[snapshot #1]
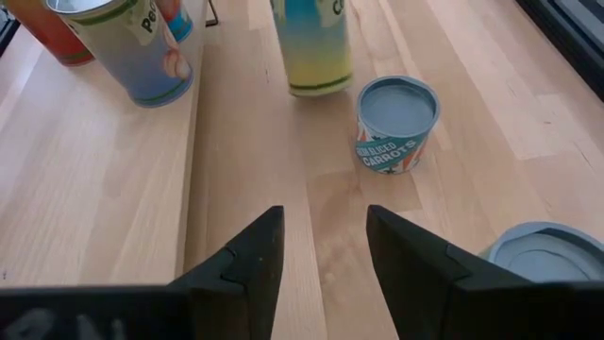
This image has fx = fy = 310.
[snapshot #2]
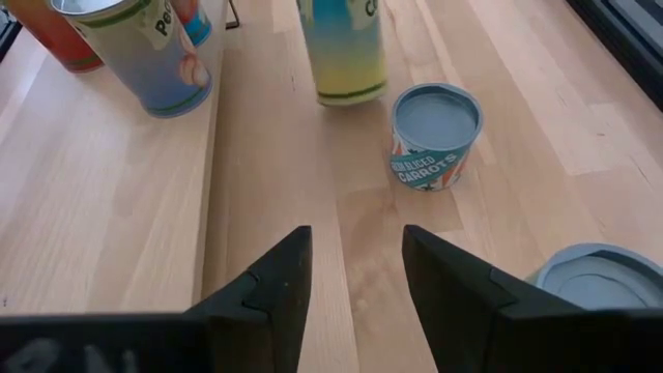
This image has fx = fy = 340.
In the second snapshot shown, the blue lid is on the right.
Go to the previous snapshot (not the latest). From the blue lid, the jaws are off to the left as seen in the photo.
